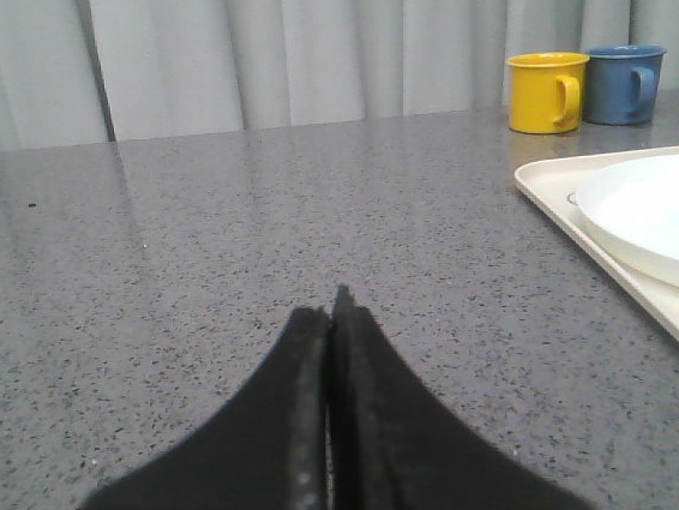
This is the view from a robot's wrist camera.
### Given 180 millimeters, is the point at (594, 402) nearer the camera than that? (yes/no)
No.

### Given 1000 millimeters, is the point at (340, 49) nearer the camera than that? (yes/no)
Yes.

### Given 140 millimeters, is the point at (176, 441) nearer the camera than that? (yes/no)
No.

